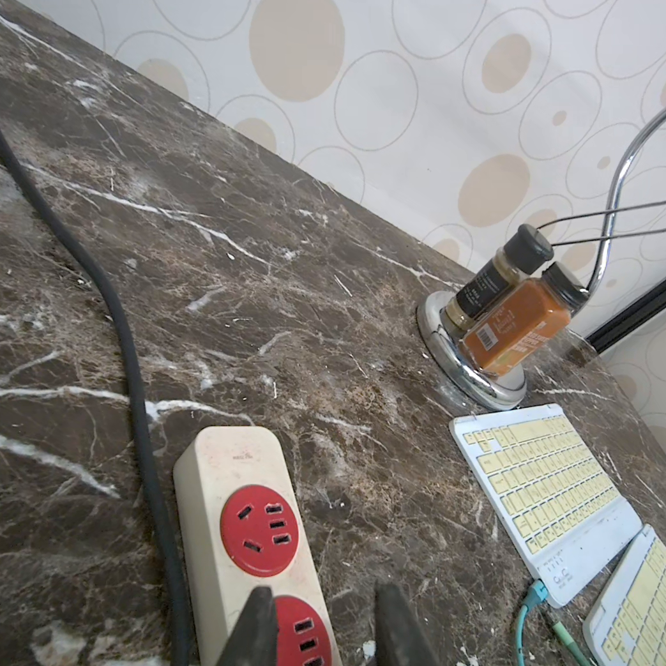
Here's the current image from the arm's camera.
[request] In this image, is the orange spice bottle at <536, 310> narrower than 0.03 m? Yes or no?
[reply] no
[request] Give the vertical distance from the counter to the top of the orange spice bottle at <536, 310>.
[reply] 0.124 m
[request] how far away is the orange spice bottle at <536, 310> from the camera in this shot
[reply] 0.375 m
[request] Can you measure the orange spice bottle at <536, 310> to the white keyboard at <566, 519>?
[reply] 0.177 m
